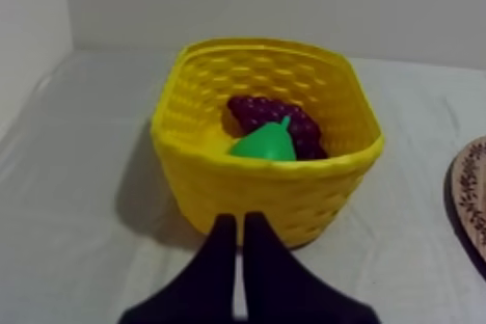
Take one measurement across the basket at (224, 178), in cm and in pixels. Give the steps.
Real size ≈ 17.4 cm
Edge pixels: (152, 121), (376, 158)
Size in pixels = √((376 - 152)² + (158 - 121)²) = 227 px
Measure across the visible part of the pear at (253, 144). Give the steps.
Real size ≈ 5.9 cm
Edge pixels: (231, 149), (291, 138)
Size in pixels = √((291 - 231)² + (149 - 138)²) = 61 px
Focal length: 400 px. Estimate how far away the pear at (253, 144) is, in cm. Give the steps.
Depth = focal length · real size / size in pixels = 400 · 5.9 / 61 = 38.7 cm
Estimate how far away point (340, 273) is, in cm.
31.9
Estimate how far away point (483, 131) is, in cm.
47.7
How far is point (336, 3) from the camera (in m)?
0.640
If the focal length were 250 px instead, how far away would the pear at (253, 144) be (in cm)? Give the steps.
Depth = focal length · real size / size in pixels = 250 · 5.9 / 61 = 24.2 cm
